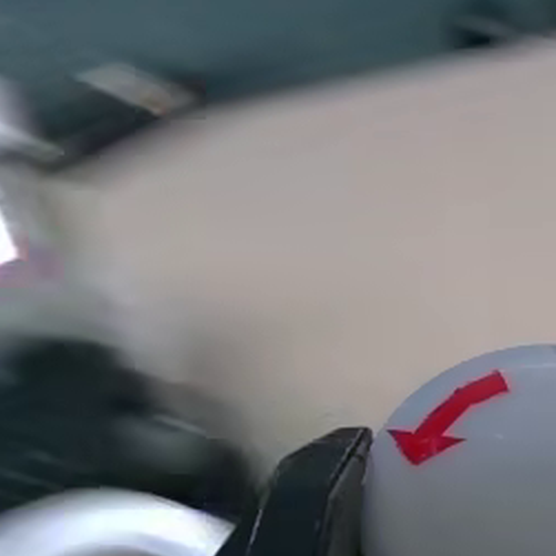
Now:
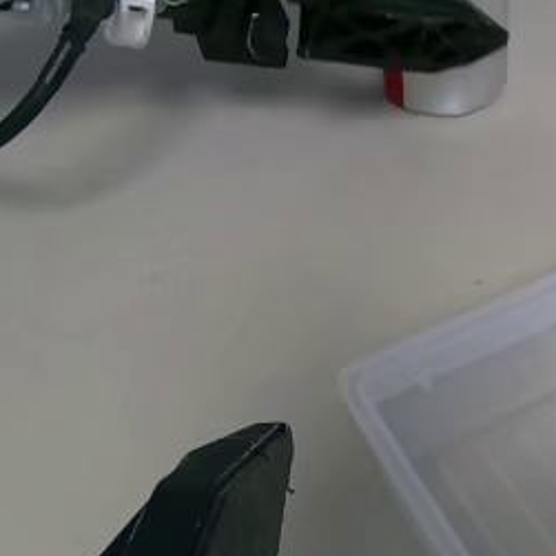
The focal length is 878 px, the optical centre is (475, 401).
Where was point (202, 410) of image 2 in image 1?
out of view
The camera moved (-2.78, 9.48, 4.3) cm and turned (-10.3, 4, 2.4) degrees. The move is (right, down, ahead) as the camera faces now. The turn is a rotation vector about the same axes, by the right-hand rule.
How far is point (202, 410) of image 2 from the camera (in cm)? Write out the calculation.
In image 1: out of view, so can't triangulate
Estimated depth ≈ 27.8 cm
